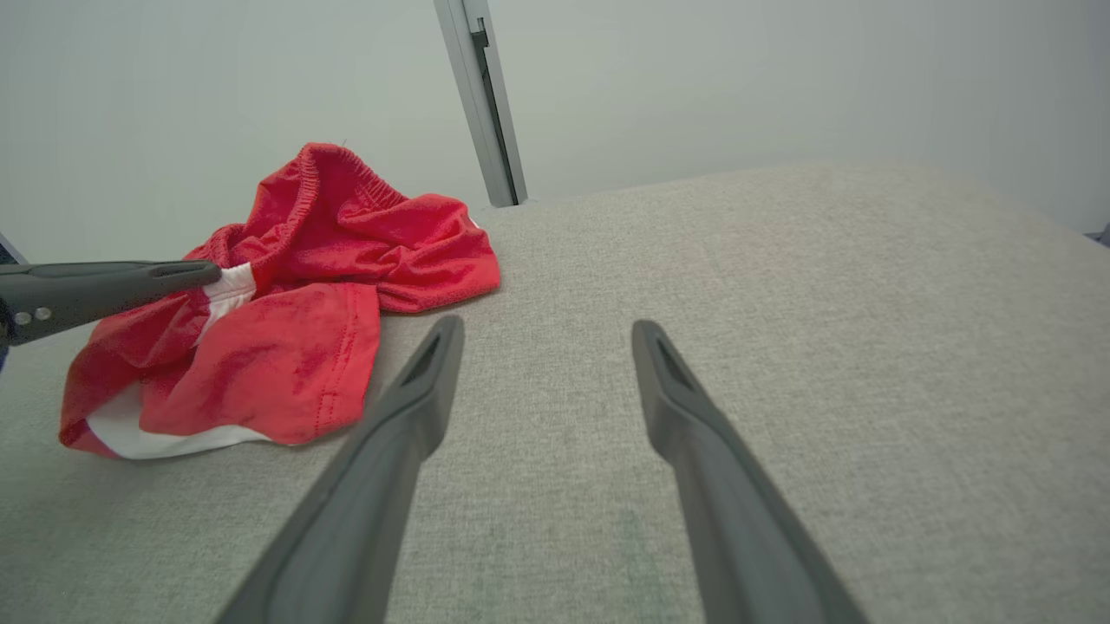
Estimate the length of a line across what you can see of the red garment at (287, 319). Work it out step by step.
Physical size ≈ 20.2 cm
Opposite edges: (130, 457), (430, 195)
Apparent size = √((430 − 130)² + (457 − 195)²) = 398 px
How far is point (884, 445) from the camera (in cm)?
15.4
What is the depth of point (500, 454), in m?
0.17
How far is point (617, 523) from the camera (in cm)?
14.8
